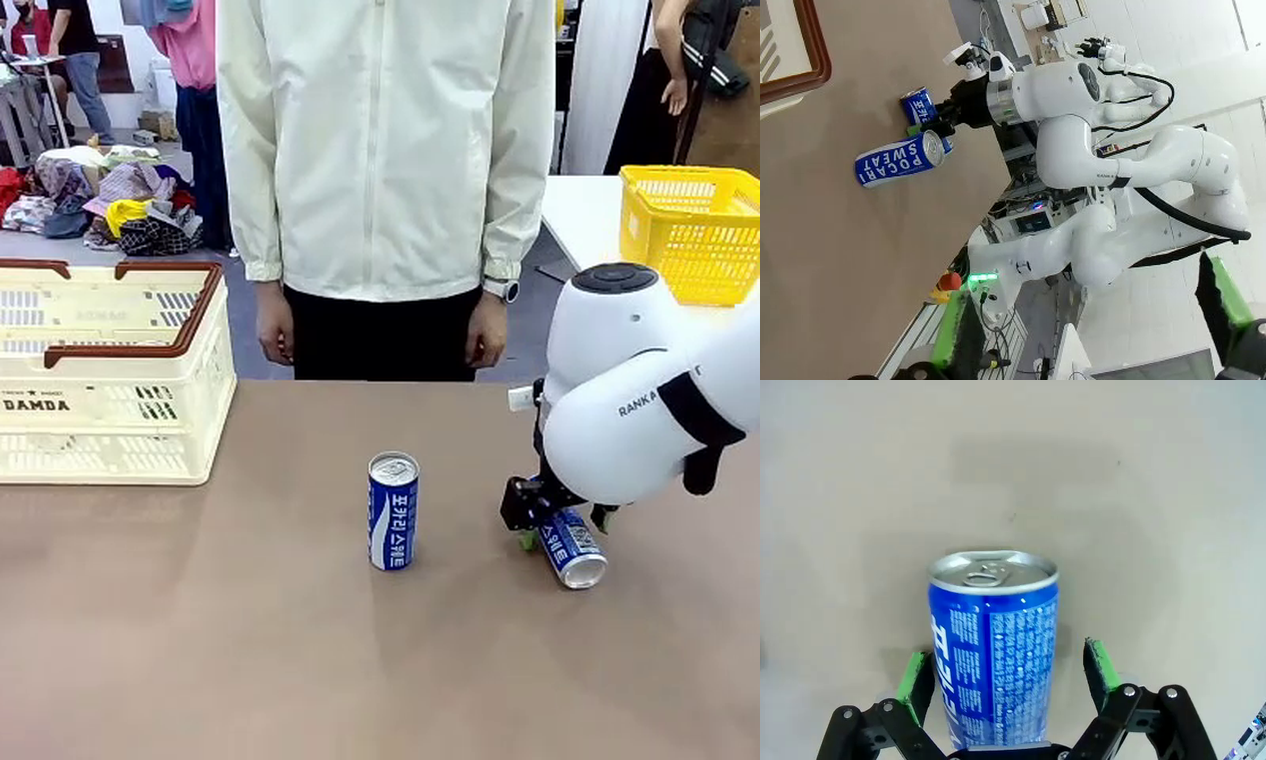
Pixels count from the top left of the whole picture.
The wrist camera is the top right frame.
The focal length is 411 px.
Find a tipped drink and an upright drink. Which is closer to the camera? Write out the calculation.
Tipped drink: at (918, 105), depth ≈ 71.7 cm
Upright drink: at (898, 161), depth ≈ 53.6 cm
Depths: 53.6 < 71.7
Closer: upright drink
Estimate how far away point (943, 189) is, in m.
0.796
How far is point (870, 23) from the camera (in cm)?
66.6
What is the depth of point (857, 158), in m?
0.564
